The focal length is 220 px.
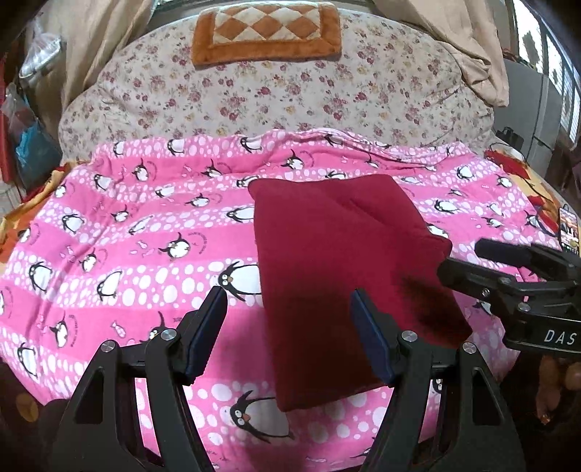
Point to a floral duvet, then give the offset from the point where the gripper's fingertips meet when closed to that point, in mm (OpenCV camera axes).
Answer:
(290, 90), offset (8, -397, 335)

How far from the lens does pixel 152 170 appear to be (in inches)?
17.54

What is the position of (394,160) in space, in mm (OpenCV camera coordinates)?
(267, -194, 491)

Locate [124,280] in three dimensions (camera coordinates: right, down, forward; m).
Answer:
(-0.207, 0.053, 0.225)

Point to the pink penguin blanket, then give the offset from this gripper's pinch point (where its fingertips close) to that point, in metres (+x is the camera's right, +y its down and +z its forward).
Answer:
(108, 236), offset (-0.334, -0.038, 0.189)

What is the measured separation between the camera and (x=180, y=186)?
0.440 m

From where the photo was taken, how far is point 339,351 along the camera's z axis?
0.139 meters

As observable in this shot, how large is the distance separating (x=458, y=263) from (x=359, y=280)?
0.087m

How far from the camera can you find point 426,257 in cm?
16.4

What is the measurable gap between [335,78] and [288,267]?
53.1 cm

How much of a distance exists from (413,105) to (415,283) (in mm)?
620

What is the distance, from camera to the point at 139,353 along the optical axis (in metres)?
0.064

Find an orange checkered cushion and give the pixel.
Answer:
[267, 31]

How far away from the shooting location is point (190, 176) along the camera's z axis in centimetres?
47.2

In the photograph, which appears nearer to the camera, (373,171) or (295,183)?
(295,183)

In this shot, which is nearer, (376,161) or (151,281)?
(151,281)

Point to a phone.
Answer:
(568, 228)

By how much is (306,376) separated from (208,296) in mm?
87

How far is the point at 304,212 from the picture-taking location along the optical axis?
0.238m

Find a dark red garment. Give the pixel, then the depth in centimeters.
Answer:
(326, 261), 19.1 centimeters

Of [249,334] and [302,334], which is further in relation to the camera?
[249,334]

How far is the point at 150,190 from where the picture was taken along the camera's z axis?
1.420 ft
